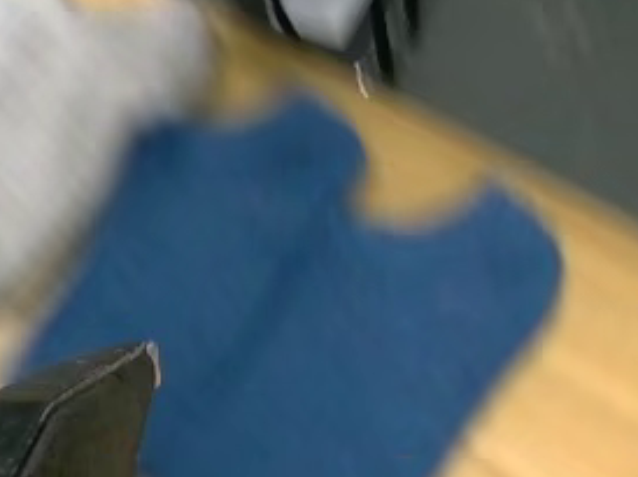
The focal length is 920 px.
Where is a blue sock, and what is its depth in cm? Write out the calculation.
Pixel: (313, 447)
Endpoints: (266, 323), (438, 467)
Size in the image = √((438 − 266)² + (467 − 323)²) = 224 px
True size ≈ 7.4 cm
Depth = focal length × true size / size in the image = 920 × 7.4 / 224 = 30.4 cm
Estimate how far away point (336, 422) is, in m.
0.291
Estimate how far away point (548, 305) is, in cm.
30.4
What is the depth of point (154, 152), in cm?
33.8
